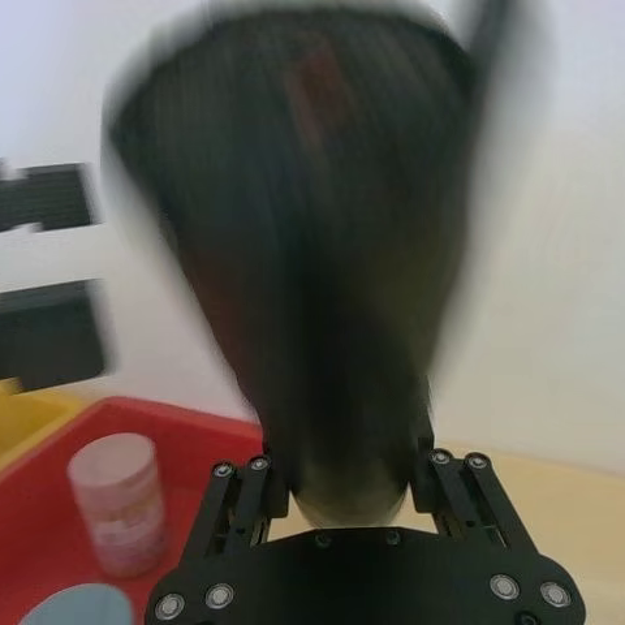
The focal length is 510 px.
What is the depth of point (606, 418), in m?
0.293
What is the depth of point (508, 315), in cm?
28.4
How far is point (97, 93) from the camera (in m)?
0.322
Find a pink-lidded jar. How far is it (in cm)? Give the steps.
Position in the image: (113, 475)
Edges: (107, 436), (130, 575)
Span in pixels = √((130 − 107)² + (575 − 436)²) = 141 px
True span ≈ 8.9 cm
Distance from the camera = focal length × true span ÷ span in pixels = 510 × 8.9 ÷ 141 = 32.2 cm
